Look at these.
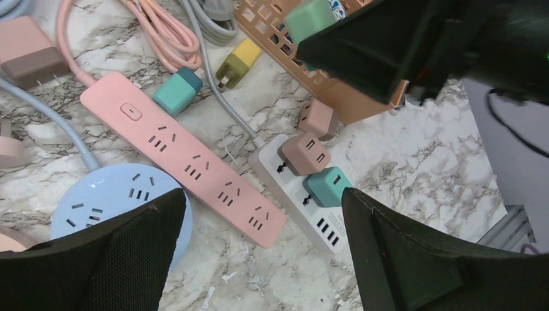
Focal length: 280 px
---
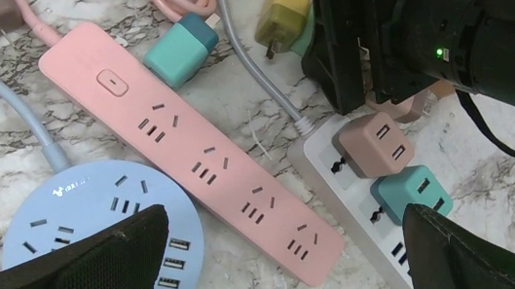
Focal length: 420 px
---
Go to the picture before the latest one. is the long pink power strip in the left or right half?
Left.

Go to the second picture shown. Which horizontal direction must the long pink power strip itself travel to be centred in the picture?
Right.

